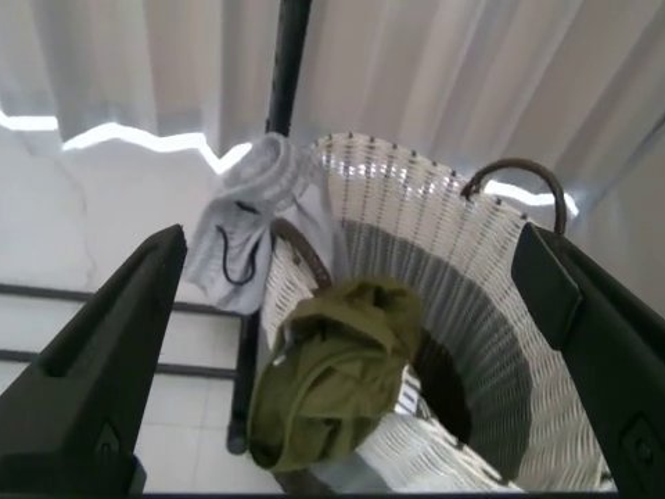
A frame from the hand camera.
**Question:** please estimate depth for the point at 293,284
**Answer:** 45.7 cm.

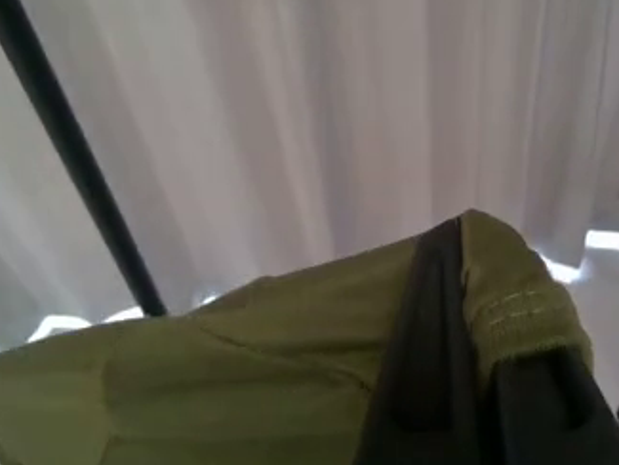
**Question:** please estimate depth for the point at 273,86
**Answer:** 118.4 cm.

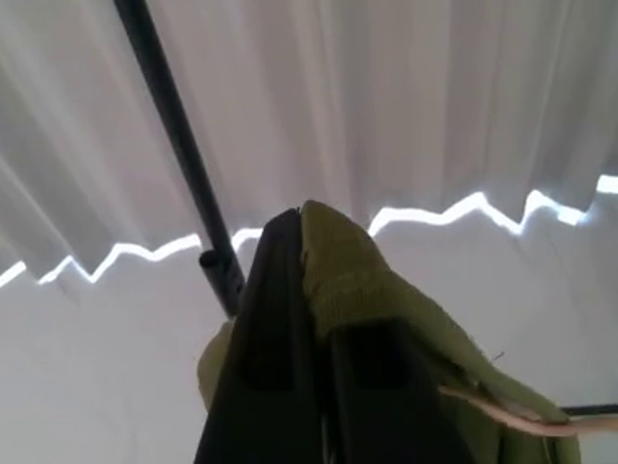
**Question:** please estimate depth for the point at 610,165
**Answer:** 141.0 cm.

